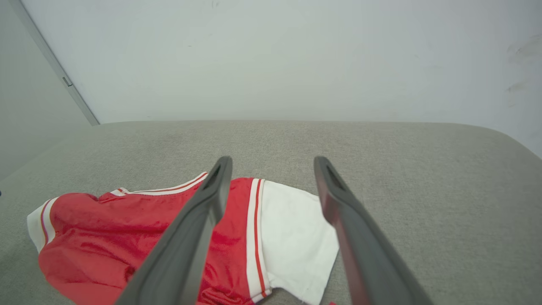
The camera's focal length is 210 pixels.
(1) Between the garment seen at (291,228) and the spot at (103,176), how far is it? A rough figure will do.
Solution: 360 mm
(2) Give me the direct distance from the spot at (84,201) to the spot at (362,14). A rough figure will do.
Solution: 628 mm
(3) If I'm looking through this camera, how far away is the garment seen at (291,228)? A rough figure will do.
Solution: 245 mm
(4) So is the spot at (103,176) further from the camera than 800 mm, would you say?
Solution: no
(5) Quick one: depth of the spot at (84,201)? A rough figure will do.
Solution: 275 mm
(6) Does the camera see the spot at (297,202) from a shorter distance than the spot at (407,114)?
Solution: yes
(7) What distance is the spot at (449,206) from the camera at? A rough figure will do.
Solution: 251 mm
